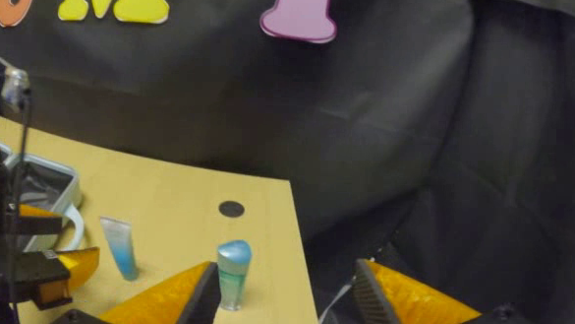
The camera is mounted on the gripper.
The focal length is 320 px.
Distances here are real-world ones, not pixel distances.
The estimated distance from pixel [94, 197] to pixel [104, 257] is 7.7 inches.
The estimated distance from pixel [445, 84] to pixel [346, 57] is 11.1 inches.
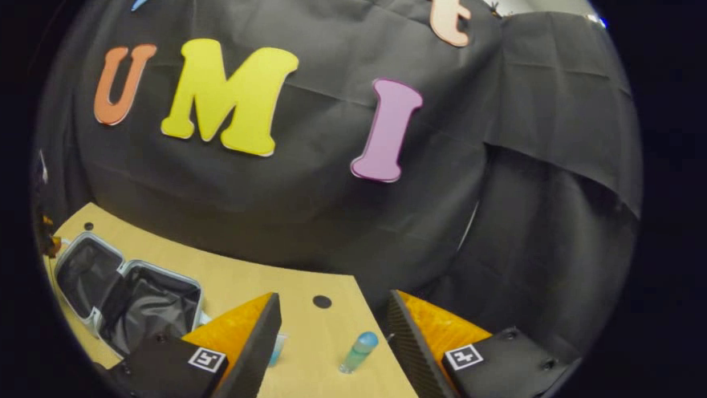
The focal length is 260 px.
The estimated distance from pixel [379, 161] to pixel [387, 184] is 3.5 inches.
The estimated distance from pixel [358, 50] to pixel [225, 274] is 32.5 inches.
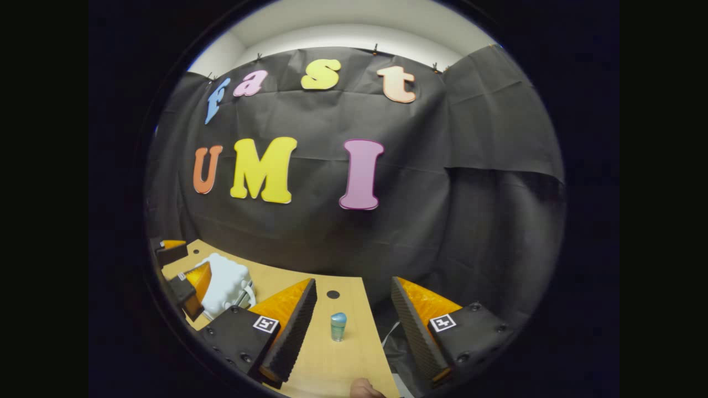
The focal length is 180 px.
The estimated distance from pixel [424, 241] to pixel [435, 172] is 14.7 inches.
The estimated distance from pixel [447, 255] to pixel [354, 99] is 37.2 inches.
